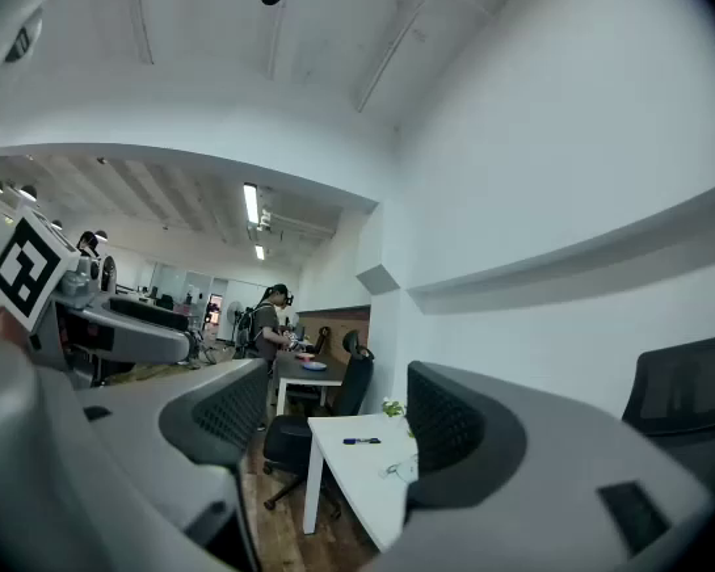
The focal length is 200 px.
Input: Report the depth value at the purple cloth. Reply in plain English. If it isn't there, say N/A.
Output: N/A
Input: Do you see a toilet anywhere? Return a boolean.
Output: False
Input: Looking at this photo, is the pens farther from the camera than the spot at pixel (322,306)? Return a boolean. If it isn't there, say N/A.
Output: False
